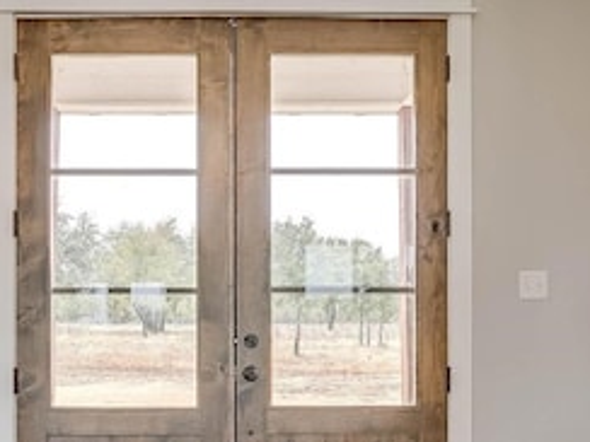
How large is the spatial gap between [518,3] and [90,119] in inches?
71.6

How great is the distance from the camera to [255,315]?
3118 millimetres

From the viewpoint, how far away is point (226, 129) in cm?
319

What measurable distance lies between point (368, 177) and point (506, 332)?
2.79ft

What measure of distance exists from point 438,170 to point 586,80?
2.34 feet

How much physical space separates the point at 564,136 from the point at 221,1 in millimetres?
1505

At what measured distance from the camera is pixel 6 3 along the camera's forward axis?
3.17 m

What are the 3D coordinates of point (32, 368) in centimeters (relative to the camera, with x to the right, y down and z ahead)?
(-107, 60, 300)

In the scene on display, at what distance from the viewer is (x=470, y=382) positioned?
10.4 ft

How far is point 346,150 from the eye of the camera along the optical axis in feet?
10.7

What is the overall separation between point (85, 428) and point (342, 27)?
1.94 m

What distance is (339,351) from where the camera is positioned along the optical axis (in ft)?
10.3

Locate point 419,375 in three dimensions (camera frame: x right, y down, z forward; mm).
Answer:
(507, 642, 3155)

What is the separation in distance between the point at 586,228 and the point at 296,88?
4.34ft

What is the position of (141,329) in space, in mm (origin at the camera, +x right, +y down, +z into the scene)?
(-630, 446, 3072)

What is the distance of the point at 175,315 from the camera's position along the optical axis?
3093 mm

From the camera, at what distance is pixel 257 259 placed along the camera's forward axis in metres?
3.14

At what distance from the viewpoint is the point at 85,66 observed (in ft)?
10.6
